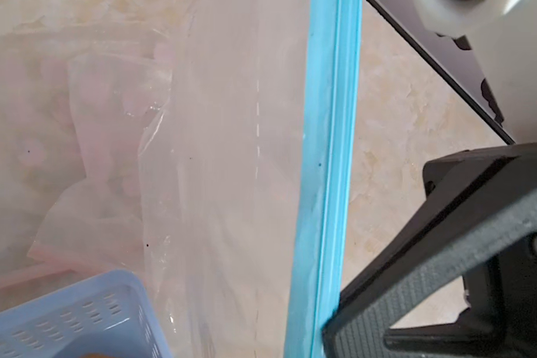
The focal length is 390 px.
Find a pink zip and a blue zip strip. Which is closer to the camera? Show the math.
Pink zip: at (48, 173), depth ≈ 37.0 cm
Blue zip strip: at (315, 205), depth ≈ 10.9 cm
Compare the depths: 10.9 < 37.0
Answer: blue zip strip
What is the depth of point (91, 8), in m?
0.457
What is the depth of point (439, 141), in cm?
54.6
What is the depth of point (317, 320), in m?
0.110
